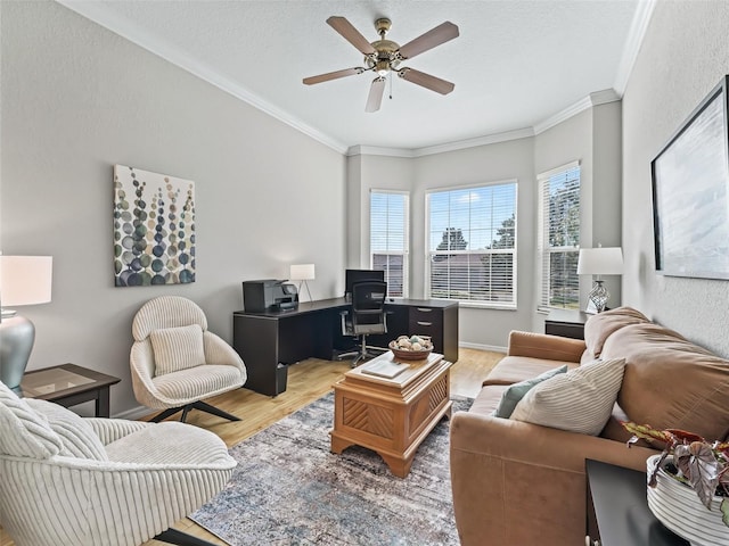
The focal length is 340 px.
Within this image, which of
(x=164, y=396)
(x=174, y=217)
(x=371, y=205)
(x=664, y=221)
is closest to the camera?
(x=664, y=221)

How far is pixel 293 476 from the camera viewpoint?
1.98 meters

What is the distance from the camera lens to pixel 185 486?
1.22 metres

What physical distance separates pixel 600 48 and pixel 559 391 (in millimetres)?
3037

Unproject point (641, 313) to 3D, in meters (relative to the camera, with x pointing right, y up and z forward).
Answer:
(1.95, -0.28, 2.40)

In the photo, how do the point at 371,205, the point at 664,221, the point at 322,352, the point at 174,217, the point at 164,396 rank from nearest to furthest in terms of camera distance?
the point at 664,221 < the point at 164,396 < the point at 174,217 < the point at 322,352 < the point at 371,205

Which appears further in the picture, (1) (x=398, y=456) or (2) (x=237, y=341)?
(2) (x=237, y=341)

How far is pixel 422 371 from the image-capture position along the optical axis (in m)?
2.30

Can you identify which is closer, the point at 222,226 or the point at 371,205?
the point at 222,226

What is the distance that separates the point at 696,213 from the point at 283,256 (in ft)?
11.8

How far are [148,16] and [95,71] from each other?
0.55 m

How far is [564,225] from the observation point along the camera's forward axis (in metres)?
4.08

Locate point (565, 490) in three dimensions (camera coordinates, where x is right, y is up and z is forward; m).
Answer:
(0.69, -0.75, 1.17)

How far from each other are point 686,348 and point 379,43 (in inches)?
97.4

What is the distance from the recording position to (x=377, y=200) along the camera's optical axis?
209 inches

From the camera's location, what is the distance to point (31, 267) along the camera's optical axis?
1.72 m

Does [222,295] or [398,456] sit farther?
[222,295]

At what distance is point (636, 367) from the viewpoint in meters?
1.24

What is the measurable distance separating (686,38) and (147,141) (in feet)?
11.3

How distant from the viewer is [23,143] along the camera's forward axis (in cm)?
208

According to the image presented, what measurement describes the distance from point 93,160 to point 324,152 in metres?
2.89

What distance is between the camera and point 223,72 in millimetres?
3172

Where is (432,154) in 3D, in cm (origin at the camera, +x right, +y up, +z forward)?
(103, 181, 520)
